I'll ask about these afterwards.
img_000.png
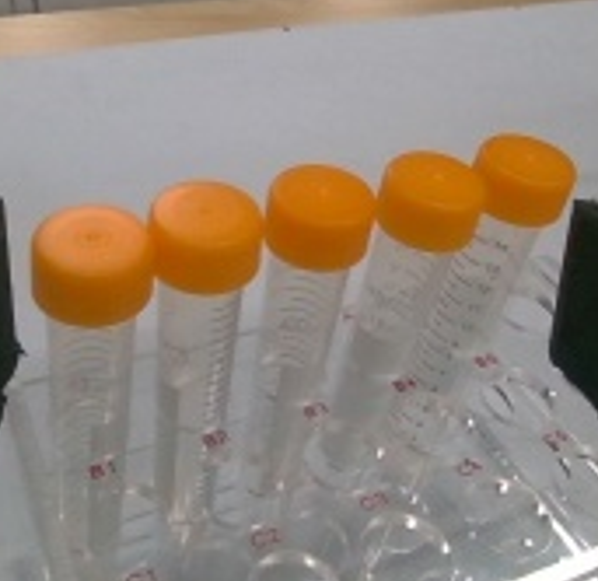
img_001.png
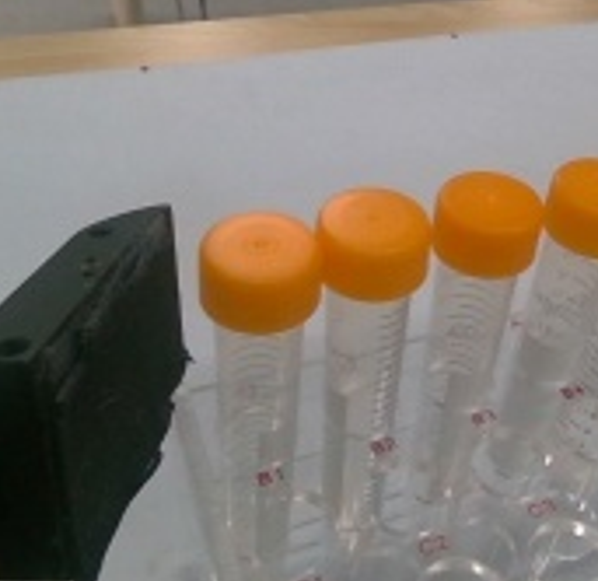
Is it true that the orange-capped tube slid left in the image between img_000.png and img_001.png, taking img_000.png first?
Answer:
no
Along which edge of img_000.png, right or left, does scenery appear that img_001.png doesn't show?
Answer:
right
